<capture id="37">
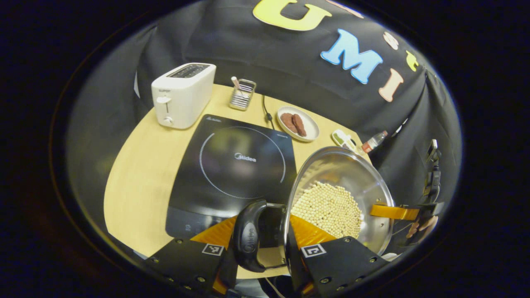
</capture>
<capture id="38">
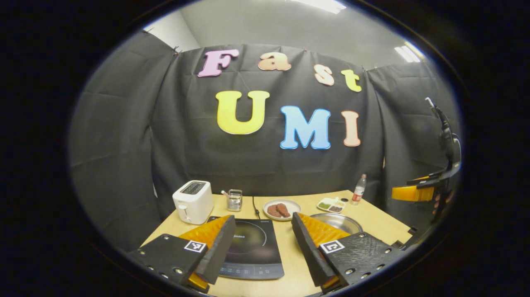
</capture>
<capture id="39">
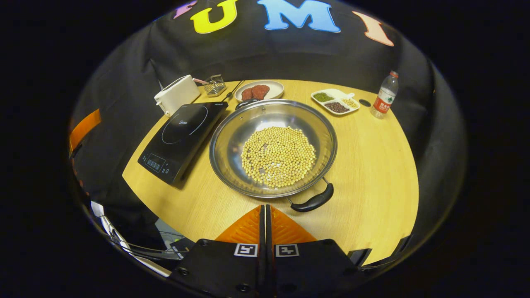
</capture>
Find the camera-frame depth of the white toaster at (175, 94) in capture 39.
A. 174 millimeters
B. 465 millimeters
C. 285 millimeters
B
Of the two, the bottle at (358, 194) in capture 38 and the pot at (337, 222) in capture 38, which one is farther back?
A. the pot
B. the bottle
B
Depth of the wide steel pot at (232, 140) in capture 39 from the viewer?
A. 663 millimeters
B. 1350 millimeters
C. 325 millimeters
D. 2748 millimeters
C
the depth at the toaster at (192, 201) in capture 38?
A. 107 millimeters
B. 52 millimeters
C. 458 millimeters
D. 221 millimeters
C
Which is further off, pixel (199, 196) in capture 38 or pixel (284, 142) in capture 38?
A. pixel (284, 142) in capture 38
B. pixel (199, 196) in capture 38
A
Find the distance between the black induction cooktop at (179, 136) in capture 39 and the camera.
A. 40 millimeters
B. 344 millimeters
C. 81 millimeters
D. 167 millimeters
B
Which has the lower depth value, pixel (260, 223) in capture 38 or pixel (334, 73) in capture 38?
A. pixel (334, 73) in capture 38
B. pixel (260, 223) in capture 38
B
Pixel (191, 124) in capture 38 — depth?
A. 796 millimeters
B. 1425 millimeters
A
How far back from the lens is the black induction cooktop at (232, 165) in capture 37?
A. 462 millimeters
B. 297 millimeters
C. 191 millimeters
B
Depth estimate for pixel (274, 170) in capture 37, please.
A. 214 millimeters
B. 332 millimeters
B
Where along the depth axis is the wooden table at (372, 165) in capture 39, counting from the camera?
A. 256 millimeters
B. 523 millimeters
A
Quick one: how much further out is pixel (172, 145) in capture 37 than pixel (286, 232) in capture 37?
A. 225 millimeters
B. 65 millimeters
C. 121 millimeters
A
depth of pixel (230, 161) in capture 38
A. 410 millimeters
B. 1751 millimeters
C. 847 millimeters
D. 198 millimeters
C
